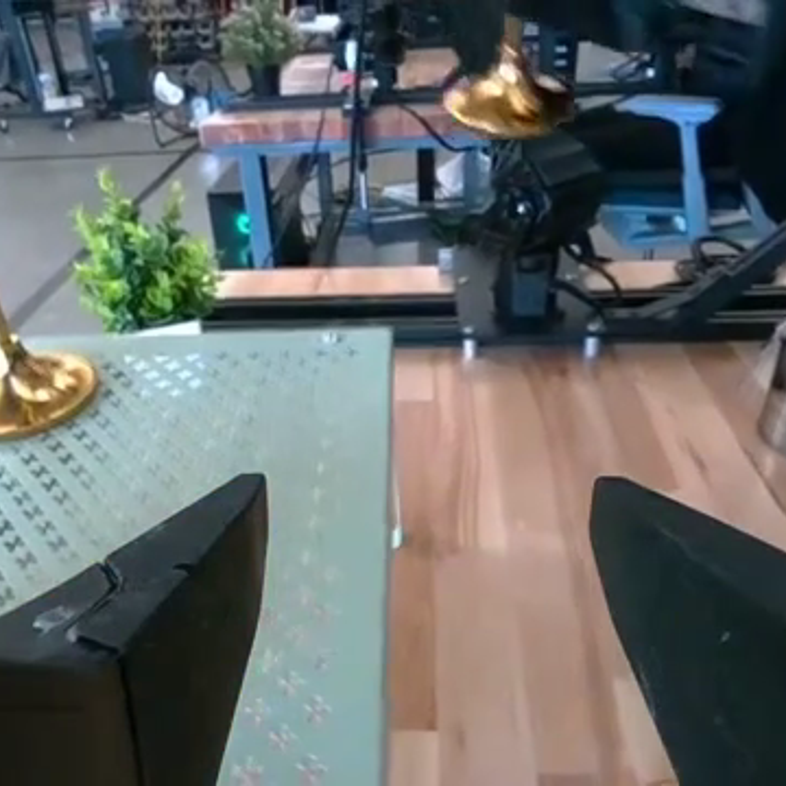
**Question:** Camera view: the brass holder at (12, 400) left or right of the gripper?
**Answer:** left

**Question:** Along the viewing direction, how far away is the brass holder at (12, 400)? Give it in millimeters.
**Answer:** around 305 millimeters

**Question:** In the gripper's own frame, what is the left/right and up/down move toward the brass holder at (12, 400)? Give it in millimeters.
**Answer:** left 165 millimeters and down 49 millimeters

